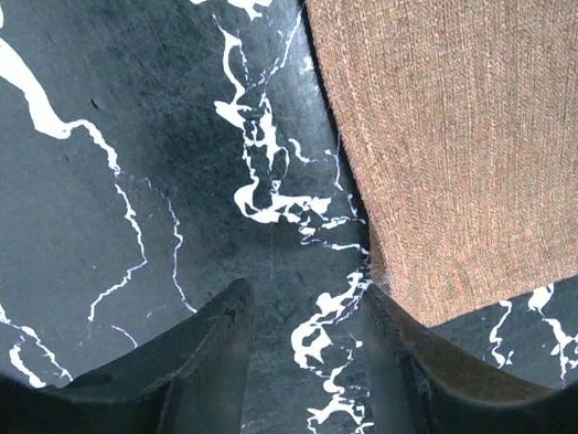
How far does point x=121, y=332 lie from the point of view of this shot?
17.3 cm, roughly.

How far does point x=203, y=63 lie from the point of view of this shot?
12.7 cm, roughly.

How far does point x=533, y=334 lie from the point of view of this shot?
22.2 cm, roughly.

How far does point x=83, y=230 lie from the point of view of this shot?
14.8 cm, roughly.

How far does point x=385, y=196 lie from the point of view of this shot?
15.1 cm, roughly.

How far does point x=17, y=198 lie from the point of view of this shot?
13.9 cm, roughly.

